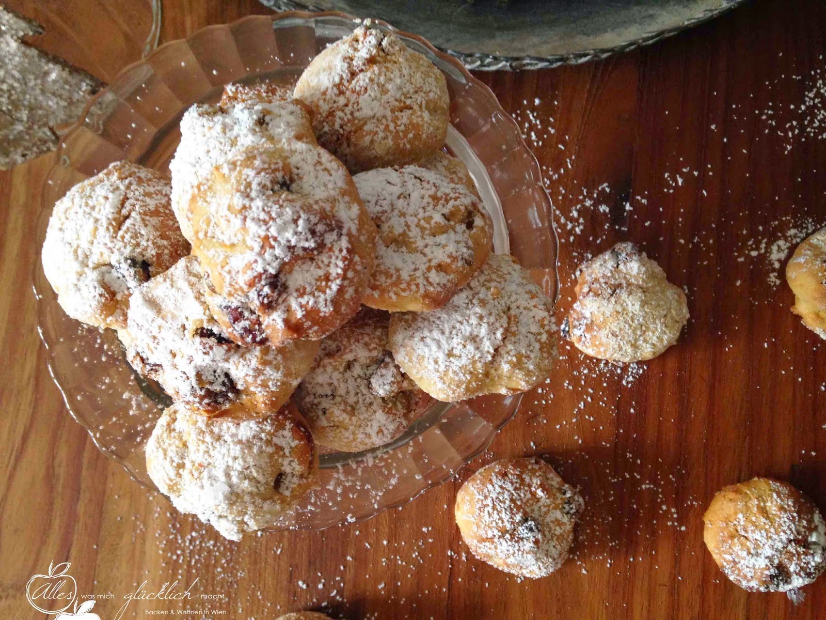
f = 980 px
The range from the camera to the glass cake stand at (153, 144) is 0.41 meters.
The scalloped glass plate rim at (275, 19) appears at a camera distance of 0.40 meters.
The point at (753, 208) is at a depth of 0.46 meters.
Looking through the camera, the point at (225, 379) is about 0.33 meters away.
